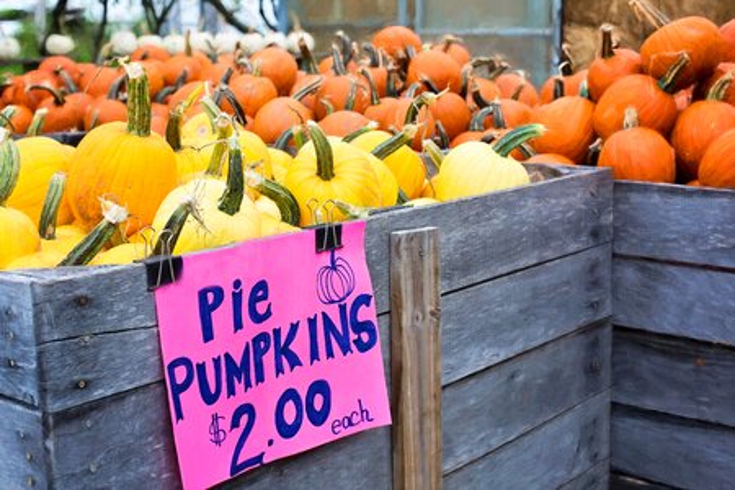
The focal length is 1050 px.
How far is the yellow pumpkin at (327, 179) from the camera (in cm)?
226.2
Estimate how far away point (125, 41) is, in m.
7.12
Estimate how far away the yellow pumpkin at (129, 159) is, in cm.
208.0
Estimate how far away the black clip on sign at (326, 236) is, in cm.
192.1
